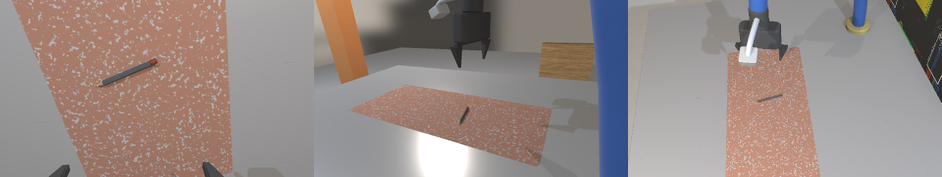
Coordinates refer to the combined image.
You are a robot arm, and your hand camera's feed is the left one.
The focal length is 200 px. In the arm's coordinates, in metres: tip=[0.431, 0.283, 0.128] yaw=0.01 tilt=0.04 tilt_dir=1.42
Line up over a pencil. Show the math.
Pencil: pixel (128, 72)
Where the gripper would land: (142, 87)
Gap right in the image ~ -0.018 m
Gap up in the image ~ 0.024 m
Image right, in the arm's axes = (cos(yaw), sin(yaw)) = (cos(0.01), sin(0.01)) = (1.000, 0.010)
Image up, in the arm's axes = (-sin(yaw), cos(yaw)) = (-0.010, 1.000)
Move = gap right * image right + gap up * image up = -0.018 * (1.000, 0.010) + 0.024 * (-0.010, 1.000) = (-0.018, 0.024) m
Target = tip + move = (0.431, 0.283) + (-0.018, 0.024) = (0.413, 0.307) m
Length of the move = sqrt((-0.018)**2 + 0.024**2) = 0.030 m
Lined up to begin with (within 0.02 m)? 0.030 >= 0.02, so no
